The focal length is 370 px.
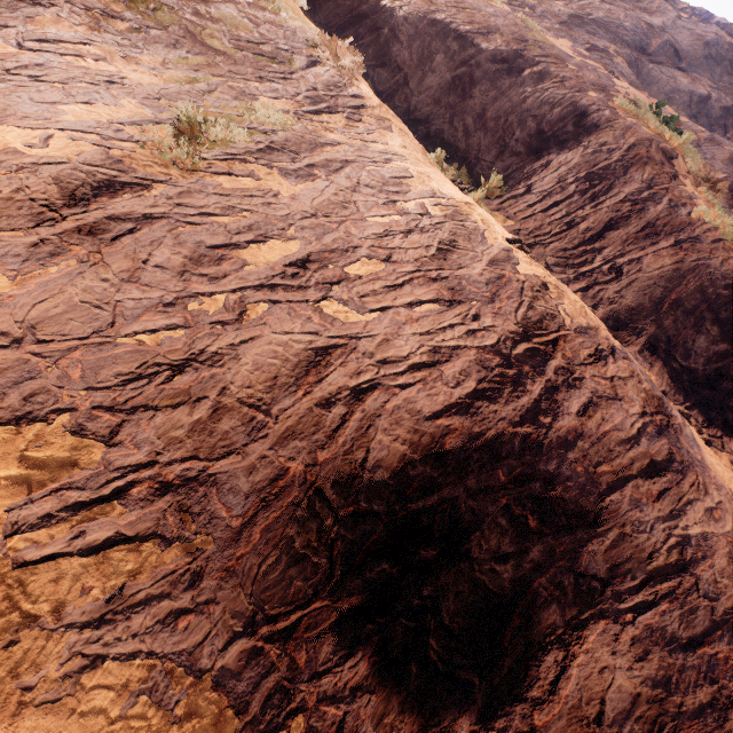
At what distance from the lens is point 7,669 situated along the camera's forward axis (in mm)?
2244

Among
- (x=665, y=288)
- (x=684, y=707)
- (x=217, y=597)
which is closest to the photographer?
(x=217, y=597)

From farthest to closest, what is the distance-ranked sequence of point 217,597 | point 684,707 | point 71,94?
1. point 71,94
2. point 684,707
3. point 217,597

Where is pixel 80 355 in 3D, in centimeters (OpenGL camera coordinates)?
(-247, 9, -317)

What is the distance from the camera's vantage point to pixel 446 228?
540 centimetres

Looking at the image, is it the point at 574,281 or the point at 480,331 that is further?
the point at 574,281

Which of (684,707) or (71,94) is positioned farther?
(71,94)

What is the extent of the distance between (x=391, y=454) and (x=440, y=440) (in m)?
0.51

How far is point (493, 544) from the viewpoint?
362 cm

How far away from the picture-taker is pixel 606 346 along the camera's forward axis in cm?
469

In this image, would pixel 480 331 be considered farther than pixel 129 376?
Yes

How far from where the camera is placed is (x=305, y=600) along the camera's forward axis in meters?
3.09

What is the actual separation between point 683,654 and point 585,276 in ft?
20.7

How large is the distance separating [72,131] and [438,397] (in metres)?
5.33

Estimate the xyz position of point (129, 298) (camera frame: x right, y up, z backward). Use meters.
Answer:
(-2.29, 0.66, -3.55)

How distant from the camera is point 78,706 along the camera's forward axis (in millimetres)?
2322

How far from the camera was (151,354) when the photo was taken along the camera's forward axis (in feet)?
11.0

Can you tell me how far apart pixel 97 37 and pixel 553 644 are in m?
9.96

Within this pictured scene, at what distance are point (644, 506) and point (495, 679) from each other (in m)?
2.20

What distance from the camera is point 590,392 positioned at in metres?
4.09

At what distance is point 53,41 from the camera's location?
530cm

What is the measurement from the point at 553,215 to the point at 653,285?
2.63 metres

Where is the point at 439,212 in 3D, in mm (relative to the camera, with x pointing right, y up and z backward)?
(1136, 2405, -5723)
